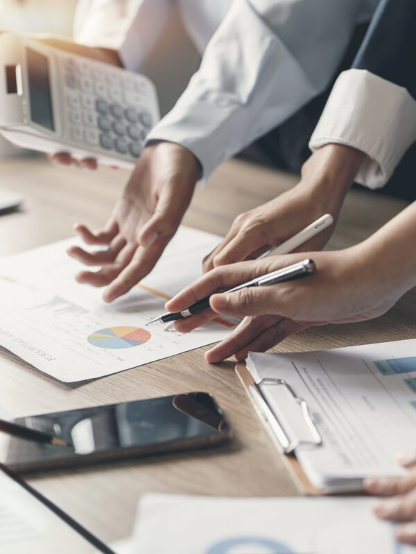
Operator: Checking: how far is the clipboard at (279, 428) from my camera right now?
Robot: 43.7 inches, roughly.
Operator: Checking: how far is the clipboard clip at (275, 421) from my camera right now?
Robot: 44.2 inches, roughly.
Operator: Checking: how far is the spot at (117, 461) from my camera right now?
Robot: 42.6 inches, roughly.
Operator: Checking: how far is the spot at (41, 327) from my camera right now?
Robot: 55.7 inches, roughly.
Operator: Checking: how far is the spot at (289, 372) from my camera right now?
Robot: 48.1 inches, roughly.
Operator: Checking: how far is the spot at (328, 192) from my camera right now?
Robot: 61.5 inches, roughly.
